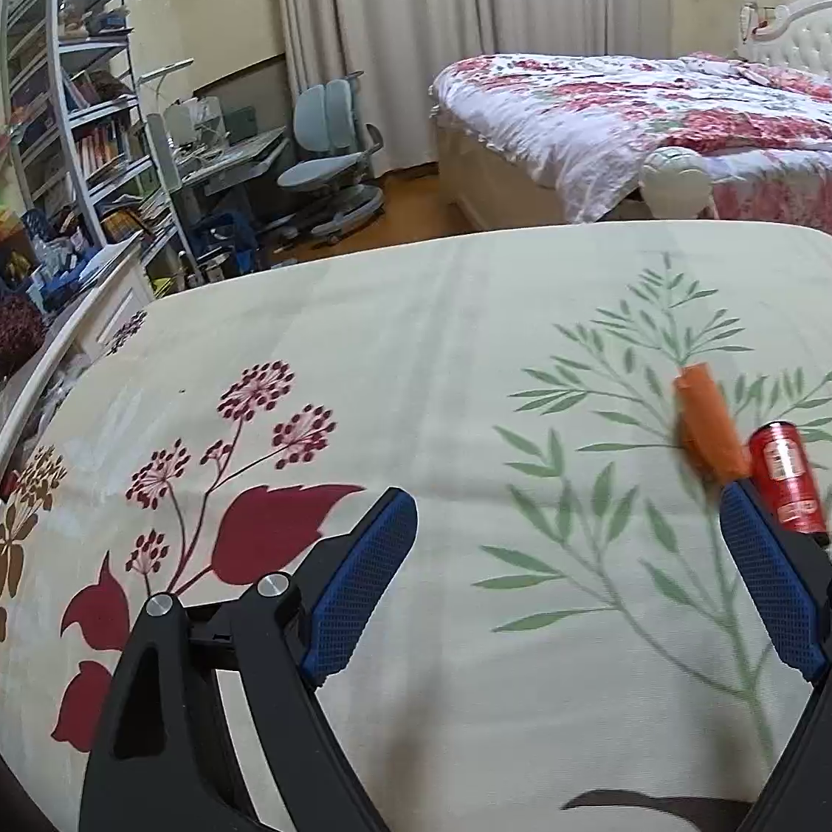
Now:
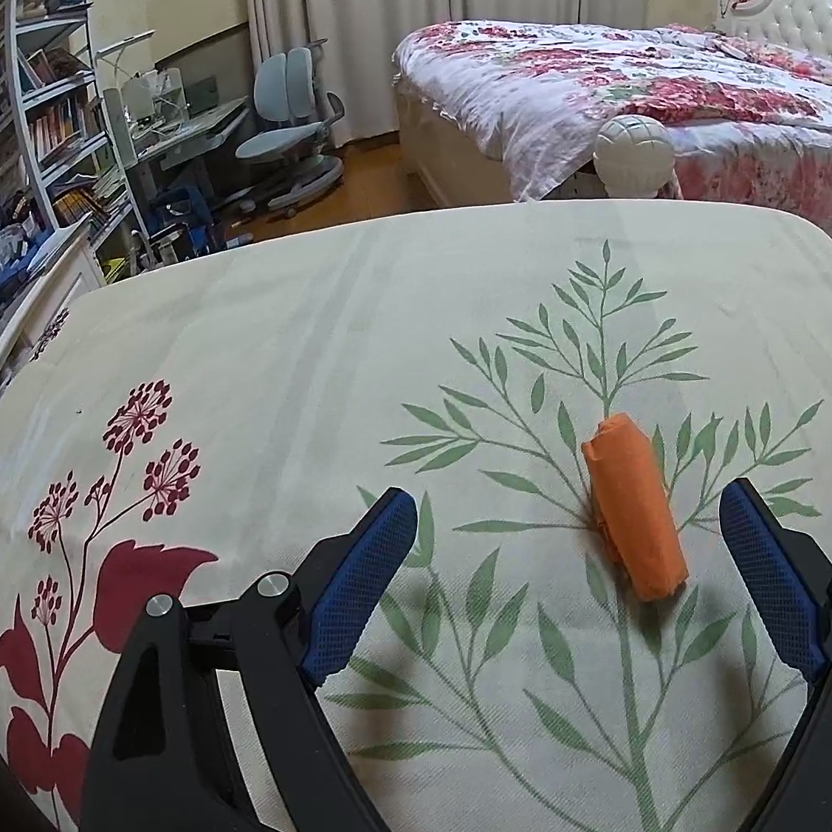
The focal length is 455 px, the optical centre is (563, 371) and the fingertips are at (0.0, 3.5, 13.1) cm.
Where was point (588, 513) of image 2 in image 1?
[676, 437]
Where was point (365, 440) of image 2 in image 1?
[493, 395]
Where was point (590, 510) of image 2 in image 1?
[678, 435]
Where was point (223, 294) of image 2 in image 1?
[327, 295]
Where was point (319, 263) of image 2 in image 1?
[419, 270]
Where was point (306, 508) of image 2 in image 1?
[448, 446]
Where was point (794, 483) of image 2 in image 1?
[824, 420]
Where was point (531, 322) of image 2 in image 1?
[615, 311]
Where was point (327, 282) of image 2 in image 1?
[432, 283]
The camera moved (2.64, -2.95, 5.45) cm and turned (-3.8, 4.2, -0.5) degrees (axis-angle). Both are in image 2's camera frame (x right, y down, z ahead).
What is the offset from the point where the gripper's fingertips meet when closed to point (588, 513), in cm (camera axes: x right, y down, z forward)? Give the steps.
Same point in image 1: (676, 437)
Lens distortion: small
With the camera's turn undone = (676, 437) rotated by (3.8, -4.2, 0.5) degrees = (640, 406)
Parallax in y = 406 - 513 = -107 px
Pixels from centre = 406 - 371 = 35 px
Depth = (focal length * move down - pixels from centre * move ahead) / parallax = (455 * (-2.95) - 35 * 5.45) / (-107) = (-1342.25 - 190.75) / (-107) = -1533 / (-107) = 14.3 cm
Right of the camera = (x - centre x) * depth / focal length = (588 - 563) * 14.3 / 455 = 0.8 cm
Down from the camera = (y - centre y) * depth / focal length = (513 - 371) * 14.3 / 455 = 4.5 cm
Offset = (right, down, depth) - fingertips = (0.8, 4.5, 14.3) - (0.0, 3.5, 13.1) = (0.8, 1.0, 1.2) cm
Would closing now pinch that exact spot? maybe
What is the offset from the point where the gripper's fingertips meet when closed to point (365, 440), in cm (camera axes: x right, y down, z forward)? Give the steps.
Same point in image 1: (493, 395)
Lens distortion: too large to triangulate
Estimated depth ~ 16.0 cm
Right of the camera ~ -7.6 cm
Down from the camera ~ 2.6 cm
Offset = (right, down, depth) - fingertips = (-7.6, 2.6, 16.0) - (0.0, 3.5, 13.1) = (-7.6, -0.9, 2.9) cm
Would closing now pinch that exact spot? no
